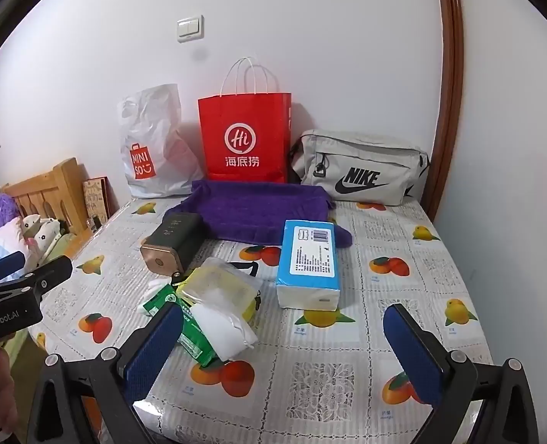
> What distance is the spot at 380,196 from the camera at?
58.6 cm
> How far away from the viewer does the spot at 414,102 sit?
56.9 cm
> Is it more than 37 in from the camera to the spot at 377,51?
No
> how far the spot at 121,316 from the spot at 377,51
88.4 cm
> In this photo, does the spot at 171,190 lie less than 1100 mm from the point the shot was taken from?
Yes
